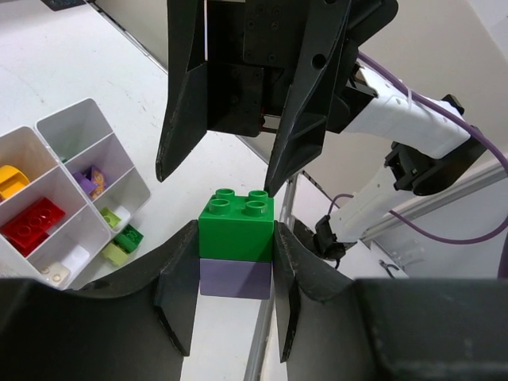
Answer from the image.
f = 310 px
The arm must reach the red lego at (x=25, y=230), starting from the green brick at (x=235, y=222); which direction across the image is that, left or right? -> left
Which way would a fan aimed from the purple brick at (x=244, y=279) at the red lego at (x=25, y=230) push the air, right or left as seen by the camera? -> left
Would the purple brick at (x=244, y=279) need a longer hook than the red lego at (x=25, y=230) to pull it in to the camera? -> no
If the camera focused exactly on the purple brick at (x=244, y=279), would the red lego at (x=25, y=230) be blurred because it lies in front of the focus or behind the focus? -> behind the focus
